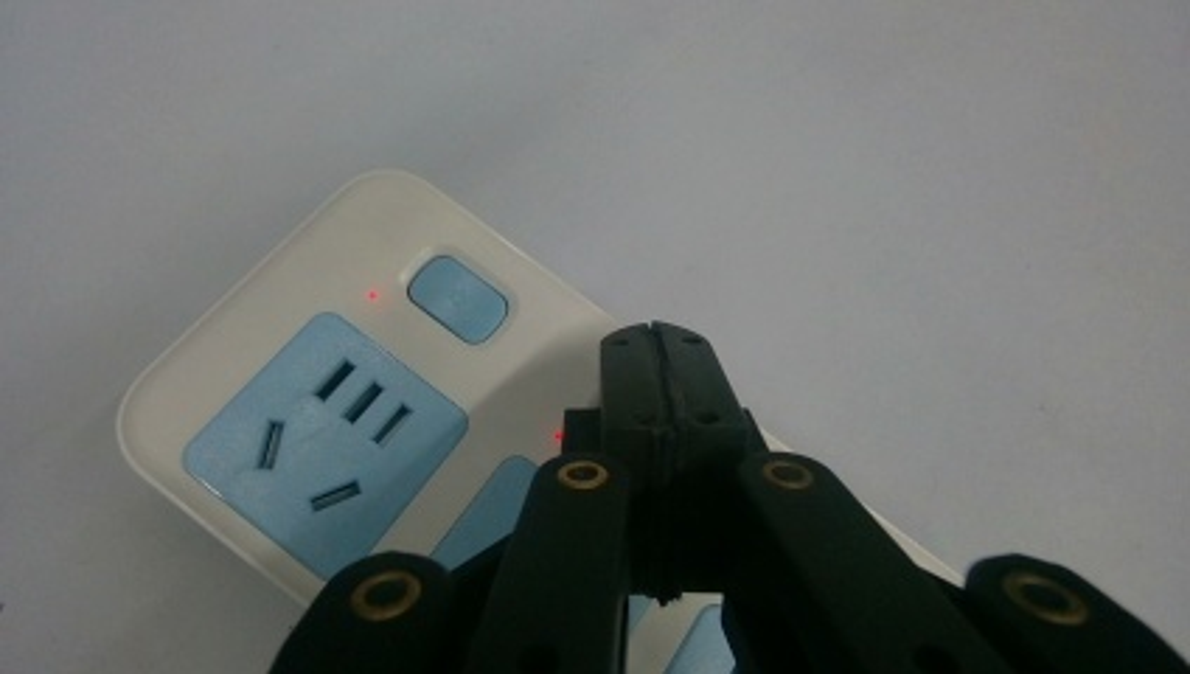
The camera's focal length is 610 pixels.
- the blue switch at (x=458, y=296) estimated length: 0.02 m.
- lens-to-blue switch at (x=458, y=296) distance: 0.11 m.
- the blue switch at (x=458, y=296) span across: 0.01 m.
